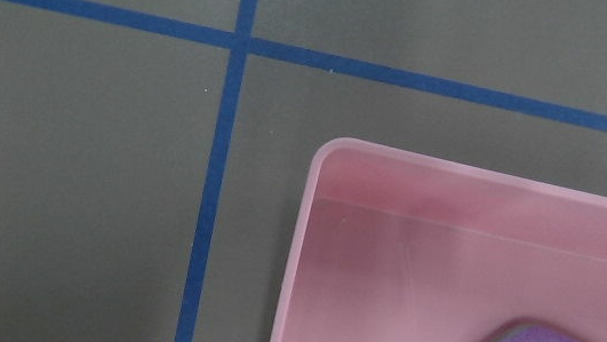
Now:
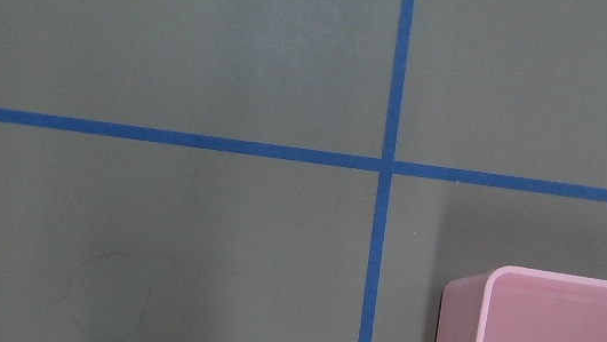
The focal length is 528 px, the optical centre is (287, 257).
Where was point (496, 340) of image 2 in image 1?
[367, 275]
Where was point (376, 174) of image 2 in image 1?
[226, 51]
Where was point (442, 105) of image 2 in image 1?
out of view
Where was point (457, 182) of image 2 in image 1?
[331, 71]
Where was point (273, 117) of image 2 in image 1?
out of view
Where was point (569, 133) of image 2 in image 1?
[476, 22]
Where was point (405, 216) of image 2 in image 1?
[260, 109]
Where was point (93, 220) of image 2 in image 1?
out of view
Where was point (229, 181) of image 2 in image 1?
[30, 45]
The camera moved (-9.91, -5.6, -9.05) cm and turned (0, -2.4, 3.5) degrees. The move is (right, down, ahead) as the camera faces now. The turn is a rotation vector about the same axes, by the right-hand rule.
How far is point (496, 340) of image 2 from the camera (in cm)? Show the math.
In image 1: (367, 275)
Lens distortion: small
Corrected for the turn = (367, 275) rotated by (0, 2.4, -3.5) degrees = (391, 269)
Disparity in x = 391 - 496 = -105 px
Pixels from centre = 391 - 287 = 104 px
Depth = (focal length * move right - pixels from centre * move ahead) / disparity = (528 * (-9.91) - 104 * (-9.05)) / (-105) = (-5232.48 - (-941.2)) / (-105) = -4291.28 / (-105) = 40.9 cm
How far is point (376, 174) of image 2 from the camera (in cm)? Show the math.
In image 1: (226, 51)
Lens distortion: small
Corrected for the turn = (226, 51) rotated by (0, 2.4, -3.5) degrees = (236, 55)
Disparity in x = 236 - 376 = -140 px
Pixels from centre = 236 - 287 = -51 px
Depth = (focal length * move right - pixels from centre * move ahead) / disparity = (528 * (-9.91) - (-51) * (-9.05)) / (-140) = (-5232.48 - 461.55) / (-140) = -5694.03 / (-140) = 40.7 cm
